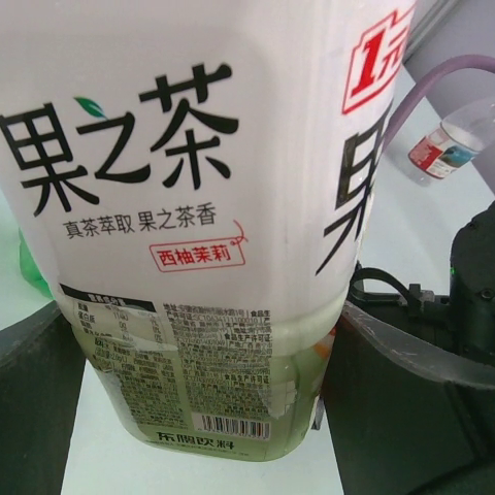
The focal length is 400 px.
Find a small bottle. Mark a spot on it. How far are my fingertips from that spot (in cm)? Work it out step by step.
Where the fingertips would meet: pixel (202, 298), depth ≈ 14.9 cm
Small bottle: pixel (468, 129), depth ≈ 54.3 cm
Ahead = object depth - fingertip depth = 54.3 - 14.9 = 39.4 cm
Right of the fingertips ≈ 35.8 cm
Down from the fingertips ≈ -18.3 cm
Straight-line distance = √(ahead² + right² + down²) = √(39.4² + 35.8² + (-18.3)²) = 56.3 cm
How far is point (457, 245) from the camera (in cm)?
18.0
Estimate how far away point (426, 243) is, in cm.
54.8
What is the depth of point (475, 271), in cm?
17.2
